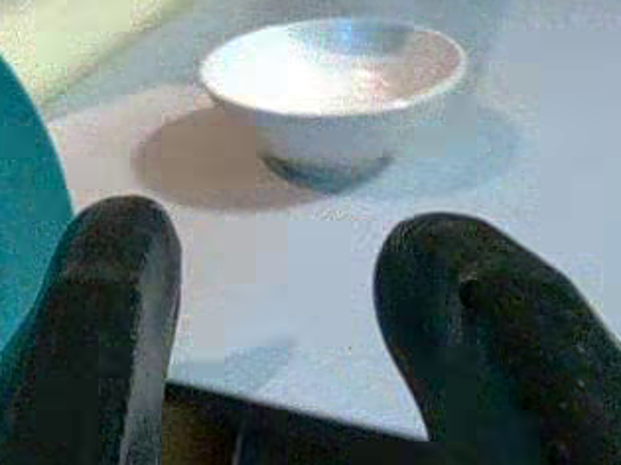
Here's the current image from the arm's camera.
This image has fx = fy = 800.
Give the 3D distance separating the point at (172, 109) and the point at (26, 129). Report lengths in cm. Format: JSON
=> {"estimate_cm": 37.3}
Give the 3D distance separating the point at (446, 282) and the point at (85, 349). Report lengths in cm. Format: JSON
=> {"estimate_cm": 3.8}
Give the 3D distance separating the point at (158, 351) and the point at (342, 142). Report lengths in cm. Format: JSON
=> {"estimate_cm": 36.4}
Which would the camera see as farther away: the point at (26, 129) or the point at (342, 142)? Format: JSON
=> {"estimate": "point at (342, 142)"}
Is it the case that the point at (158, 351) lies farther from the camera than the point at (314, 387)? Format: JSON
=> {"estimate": false}
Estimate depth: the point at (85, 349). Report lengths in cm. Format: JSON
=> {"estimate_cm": 6.5}
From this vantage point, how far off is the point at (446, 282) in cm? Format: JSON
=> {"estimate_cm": 8.5}
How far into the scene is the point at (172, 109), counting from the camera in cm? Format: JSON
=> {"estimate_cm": 58.8}
